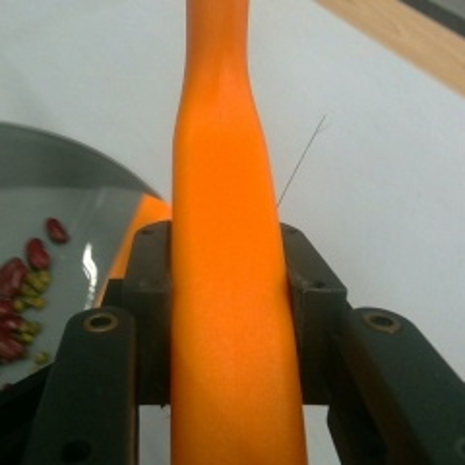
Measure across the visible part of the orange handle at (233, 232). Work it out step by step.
Real size ≈ 2.2 cm
Edges: (173, 232), (279, 232)
Size in the image = 279 - 173 = 106 px
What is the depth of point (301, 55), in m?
0.279
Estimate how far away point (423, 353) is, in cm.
6.3
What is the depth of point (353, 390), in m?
0.069
